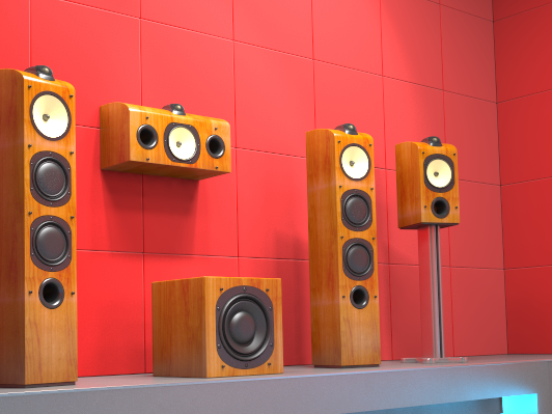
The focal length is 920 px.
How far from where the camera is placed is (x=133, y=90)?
12.8 feet

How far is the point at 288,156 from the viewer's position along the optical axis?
4.42m

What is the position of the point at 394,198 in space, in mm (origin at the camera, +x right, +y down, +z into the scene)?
(628, -42, 4878)

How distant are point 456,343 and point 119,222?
2202 millimetres

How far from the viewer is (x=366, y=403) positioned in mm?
3455

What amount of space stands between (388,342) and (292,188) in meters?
0.99

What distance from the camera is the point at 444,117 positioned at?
5.23 meters

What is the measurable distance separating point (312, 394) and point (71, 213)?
1.07 meters

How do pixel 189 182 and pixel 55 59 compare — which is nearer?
pixel 55 59

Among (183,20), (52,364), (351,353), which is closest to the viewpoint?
(52,364)

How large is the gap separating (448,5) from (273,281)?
8.50ft

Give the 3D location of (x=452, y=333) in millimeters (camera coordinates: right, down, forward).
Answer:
(979, 701, 5062)

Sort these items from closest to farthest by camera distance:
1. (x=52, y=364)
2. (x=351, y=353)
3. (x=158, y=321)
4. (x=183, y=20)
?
(x=52, y=364)
(x=158, y=321)
(x=351, y=353)
(x=183, y=20)

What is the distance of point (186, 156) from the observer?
3.75 m

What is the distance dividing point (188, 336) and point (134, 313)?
0.52m

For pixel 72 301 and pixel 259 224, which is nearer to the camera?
pixel 72 301

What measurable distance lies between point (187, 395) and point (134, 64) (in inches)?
62.3

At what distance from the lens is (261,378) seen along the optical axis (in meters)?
3.14

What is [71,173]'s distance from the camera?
10.0 ft

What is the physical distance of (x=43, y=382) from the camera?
9.40ft

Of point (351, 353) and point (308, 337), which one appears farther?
point (308, 337)

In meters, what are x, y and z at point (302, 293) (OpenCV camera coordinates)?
(0.13, 0.41, 4.37)

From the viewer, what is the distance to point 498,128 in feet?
18.2
